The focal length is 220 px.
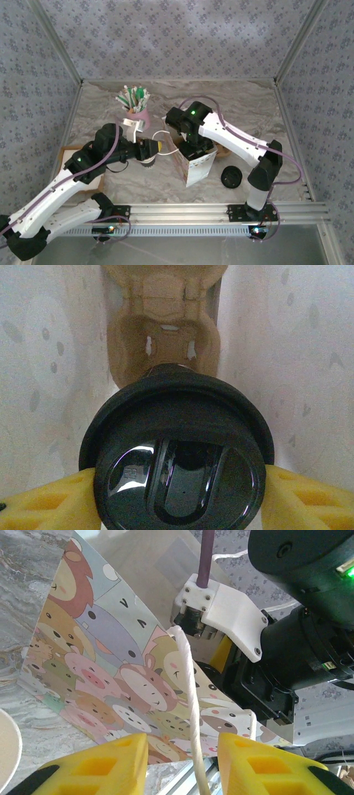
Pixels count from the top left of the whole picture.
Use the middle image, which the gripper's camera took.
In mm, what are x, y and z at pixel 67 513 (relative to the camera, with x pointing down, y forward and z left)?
(35, 64, 33)

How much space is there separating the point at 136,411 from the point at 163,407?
0.011 meters

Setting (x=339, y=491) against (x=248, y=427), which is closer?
(x=339, y=491)

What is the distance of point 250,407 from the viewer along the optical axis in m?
0.090

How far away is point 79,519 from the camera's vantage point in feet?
0.235

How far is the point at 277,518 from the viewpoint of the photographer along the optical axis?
2.96 inches

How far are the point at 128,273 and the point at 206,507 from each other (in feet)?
0.558

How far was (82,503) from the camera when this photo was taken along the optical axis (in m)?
0.073

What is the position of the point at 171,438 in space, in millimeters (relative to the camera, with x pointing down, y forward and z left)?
(14, 72, 2)

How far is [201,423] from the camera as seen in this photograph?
7.3 centimetres

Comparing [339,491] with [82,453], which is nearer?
[339,491]

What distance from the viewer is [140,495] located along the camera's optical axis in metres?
0.080

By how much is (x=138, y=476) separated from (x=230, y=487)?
1.38 inches

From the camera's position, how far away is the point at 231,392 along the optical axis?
8.7 centimetres

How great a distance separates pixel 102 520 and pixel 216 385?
0.224 ft

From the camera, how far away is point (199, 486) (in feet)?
0.265
